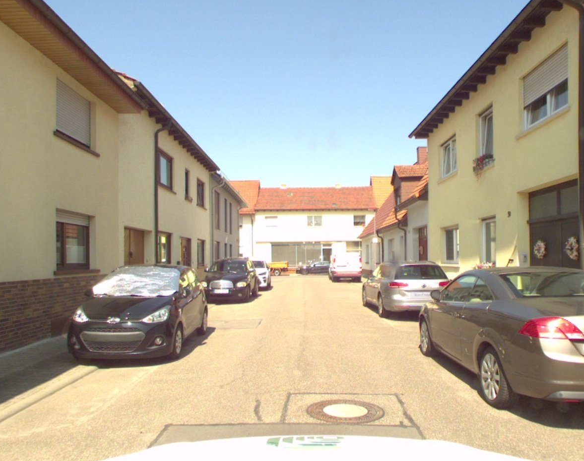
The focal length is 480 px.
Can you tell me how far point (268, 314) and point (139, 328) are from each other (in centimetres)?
659

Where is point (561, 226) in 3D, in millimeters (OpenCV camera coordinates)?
(5288, -68, 9351)

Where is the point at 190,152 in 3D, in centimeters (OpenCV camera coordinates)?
(-433, -326, 2100)

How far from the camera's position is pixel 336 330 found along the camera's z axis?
1007 centimetres

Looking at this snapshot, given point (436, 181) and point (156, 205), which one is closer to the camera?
point (156, 205)

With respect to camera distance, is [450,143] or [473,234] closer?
[473,234]

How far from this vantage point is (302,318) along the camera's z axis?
1200 centimetres

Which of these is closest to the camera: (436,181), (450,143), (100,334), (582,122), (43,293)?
(100,334)

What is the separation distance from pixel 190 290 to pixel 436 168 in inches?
461

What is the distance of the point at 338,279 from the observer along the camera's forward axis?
30.6 meters

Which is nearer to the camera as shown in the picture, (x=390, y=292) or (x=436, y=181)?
(x=390, y=292)

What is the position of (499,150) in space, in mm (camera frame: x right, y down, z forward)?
(5051, -1897, 11704)

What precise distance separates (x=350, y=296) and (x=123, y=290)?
40.6ft

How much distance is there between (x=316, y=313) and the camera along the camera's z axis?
13.1 meters

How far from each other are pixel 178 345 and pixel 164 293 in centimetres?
87

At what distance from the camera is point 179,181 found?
64.4 ft

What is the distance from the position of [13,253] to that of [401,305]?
27.0 ft

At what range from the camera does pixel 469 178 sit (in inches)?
543

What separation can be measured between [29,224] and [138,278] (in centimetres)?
240

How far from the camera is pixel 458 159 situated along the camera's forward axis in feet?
48.5

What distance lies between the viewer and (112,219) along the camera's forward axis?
12.7 m

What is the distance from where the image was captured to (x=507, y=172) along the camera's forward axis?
1122cm

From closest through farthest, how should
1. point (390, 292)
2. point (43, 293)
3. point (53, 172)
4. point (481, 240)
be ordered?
1. point (43, 293)
2. point (53, 172)
3. point (390, 292)
4. point (481, 240)
